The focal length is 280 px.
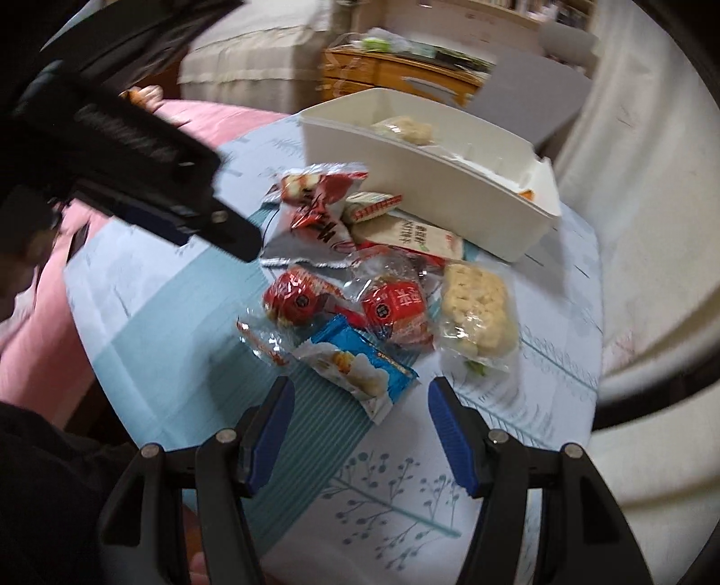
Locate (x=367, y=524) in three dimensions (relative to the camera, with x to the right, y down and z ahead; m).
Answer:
(0.004, 0.145, 0.145)

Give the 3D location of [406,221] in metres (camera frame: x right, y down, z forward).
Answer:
(0.049, -0.096, 0.284)

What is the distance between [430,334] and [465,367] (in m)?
0.043

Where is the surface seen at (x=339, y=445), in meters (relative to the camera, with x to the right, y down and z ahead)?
(-0.015, 0.093, 0.174)

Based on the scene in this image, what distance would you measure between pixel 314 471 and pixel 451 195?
0.273 metres

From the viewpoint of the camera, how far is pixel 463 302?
200 mm

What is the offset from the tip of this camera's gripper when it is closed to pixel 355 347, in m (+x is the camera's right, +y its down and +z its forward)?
(-0.005, -0.010, 0.063)

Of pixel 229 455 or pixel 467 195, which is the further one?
pixel 467 195

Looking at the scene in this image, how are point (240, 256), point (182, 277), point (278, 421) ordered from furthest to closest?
point (182, 277) > point (240, 256) > point (278, 421)

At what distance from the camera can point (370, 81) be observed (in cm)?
100.2

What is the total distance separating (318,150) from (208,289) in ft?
0.659

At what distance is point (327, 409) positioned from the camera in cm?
18.7

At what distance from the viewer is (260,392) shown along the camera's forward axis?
7.36 inches

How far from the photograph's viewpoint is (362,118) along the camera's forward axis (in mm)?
387

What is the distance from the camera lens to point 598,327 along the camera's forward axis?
0.841 ft

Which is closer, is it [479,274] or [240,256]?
[240,256]

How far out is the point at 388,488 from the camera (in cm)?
16.1

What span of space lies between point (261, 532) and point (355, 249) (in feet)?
0.790

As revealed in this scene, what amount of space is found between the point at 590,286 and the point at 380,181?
12.90 inches

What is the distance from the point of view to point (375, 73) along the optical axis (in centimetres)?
95.1

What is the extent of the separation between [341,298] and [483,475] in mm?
171

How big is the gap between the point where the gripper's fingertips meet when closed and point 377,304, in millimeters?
79

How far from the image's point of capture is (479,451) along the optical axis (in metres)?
0.070

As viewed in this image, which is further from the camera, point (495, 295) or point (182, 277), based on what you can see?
point (182, 277)

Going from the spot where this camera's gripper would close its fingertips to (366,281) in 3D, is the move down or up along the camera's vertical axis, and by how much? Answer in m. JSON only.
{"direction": "up", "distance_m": 0.059}

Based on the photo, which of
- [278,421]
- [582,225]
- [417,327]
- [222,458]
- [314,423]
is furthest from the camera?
[582,225]

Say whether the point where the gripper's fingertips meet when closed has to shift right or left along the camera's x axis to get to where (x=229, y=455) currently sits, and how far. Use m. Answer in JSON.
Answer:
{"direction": "left", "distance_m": 0.041}
